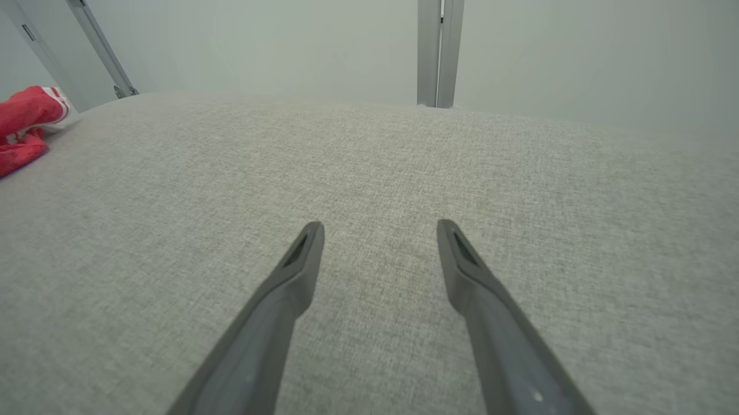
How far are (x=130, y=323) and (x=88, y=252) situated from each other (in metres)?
0.064

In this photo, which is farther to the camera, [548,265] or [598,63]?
[598,63]

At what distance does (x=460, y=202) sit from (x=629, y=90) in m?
0.476

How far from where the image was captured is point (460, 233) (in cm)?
9.7

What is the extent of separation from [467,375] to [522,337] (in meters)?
0.032

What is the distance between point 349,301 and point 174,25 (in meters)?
0.905

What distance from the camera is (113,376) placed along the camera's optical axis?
0.094m

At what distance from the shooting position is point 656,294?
0.324 ft

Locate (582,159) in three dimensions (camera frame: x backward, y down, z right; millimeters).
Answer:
(-169, -28, 129)

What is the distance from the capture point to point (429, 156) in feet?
0.593

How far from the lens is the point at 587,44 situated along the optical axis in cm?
40.4

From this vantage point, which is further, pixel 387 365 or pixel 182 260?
pixel 182 260

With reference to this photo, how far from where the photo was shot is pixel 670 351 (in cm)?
8.5

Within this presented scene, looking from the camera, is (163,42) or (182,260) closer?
(182,260)

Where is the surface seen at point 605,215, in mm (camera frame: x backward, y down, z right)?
(-130, 4, 110)

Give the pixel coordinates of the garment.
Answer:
(22,124)

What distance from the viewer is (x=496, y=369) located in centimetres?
6.1

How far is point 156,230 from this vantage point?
0.148m
